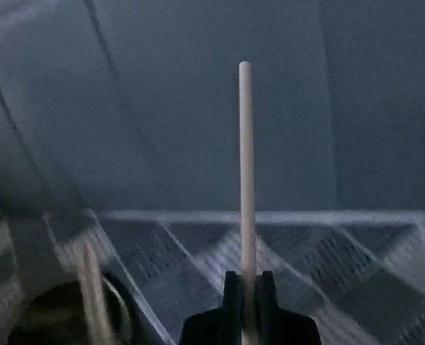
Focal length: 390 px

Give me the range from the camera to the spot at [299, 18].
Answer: 0.297 m
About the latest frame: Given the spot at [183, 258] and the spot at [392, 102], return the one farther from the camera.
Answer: The spot at [183, 258]
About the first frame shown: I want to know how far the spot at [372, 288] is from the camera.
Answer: 0.353 m
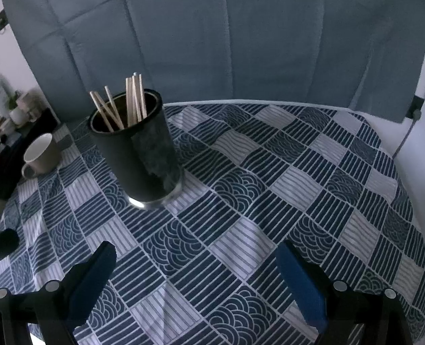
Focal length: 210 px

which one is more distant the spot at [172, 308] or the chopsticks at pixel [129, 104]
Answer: The chopsticks at pixel [129, 104]
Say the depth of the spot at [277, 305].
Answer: 0.228 m
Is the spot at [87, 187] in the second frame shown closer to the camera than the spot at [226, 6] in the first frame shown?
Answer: Nope
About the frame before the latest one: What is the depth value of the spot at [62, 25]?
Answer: 0.359 m
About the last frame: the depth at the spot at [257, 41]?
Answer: 0.383 m
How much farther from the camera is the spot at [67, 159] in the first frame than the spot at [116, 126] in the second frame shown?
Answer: 0.209 m
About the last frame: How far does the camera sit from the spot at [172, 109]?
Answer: 0.525 m
